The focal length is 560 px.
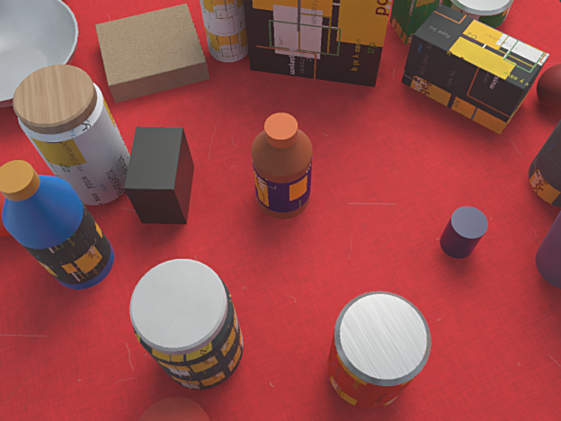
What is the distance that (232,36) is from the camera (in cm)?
66.7

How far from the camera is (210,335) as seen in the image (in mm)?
410

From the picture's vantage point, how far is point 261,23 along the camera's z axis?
2.069 feet

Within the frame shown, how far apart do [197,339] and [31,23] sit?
0.531m

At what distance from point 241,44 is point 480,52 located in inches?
10.92

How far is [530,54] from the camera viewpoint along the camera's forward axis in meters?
0.602

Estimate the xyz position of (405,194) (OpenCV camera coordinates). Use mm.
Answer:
(137, -17, 614)

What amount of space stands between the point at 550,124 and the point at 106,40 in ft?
1.771

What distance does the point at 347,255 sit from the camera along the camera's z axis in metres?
0.581

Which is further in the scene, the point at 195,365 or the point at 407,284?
the point at 407,284

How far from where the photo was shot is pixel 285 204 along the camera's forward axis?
574mm

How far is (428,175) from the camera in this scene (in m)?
0.624

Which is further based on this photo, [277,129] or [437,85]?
[437,85]

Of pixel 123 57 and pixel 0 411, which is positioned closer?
pixel 0 411

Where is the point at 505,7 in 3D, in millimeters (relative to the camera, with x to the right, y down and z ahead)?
(281, -253, 700)

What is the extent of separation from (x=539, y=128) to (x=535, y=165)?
0.255ft

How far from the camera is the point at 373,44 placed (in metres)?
0.625
